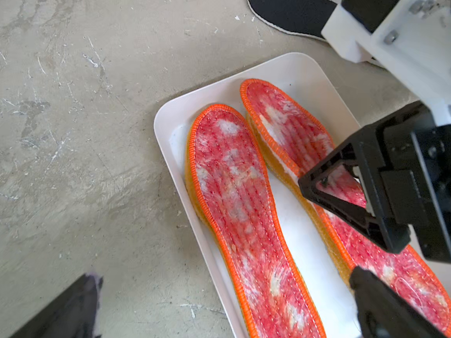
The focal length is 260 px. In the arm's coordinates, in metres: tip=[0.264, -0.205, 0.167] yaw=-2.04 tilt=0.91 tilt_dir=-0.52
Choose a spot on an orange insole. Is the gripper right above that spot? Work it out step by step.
Orange insole: pixel (227, 170)
Spot straight below the gripper: (221, 279)
Error right in the picture ~ 0.005 m
Error up in the picture ~ 0.088 m
Picture right, in the arm's axes = (cos(yaw), sin(yaw)) = (cos(-2.04), sin(-2.04)) = (-0.452, -0.892)
Picture up, in the arm's axes = (-sin(yaw), cos(yaw)) = (0.892, -0.452)
Move = error right * picture right + error up * picture up = 0.005 * (-0.452, -0.892) + 0.088 * (0.892, -0.452) = (0.076, -0.044) m
Goal = tip + move = (0.264, -0.205) + (0.076, -0.044) = (0.340, -0.249) m
Length of the move = sqrt(0.076**2 + (-0.044)**2) = 0.088 m
Lined up (within 0.02 m)? 0.088 >= 0.02, so no
